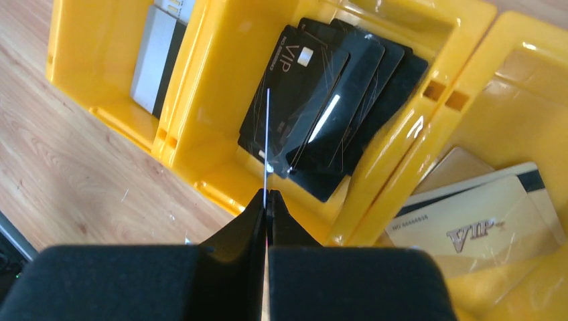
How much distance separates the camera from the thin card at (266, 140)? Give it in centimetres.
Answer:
About 22 centimetres.
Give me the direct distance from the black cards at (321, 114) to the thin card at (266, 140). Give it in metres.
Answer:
About 0.05 metres.
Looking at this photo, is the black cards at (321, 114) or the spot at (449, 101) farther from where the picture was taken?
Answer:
The black cards at (321, 114).
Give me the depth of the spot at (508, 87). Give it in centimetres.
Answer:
About 17 centimetres.
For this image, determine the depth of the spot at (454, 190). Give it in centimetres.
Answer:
About 18 centimetres.
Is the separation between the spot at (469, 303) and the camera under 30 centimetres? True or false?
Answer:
True.
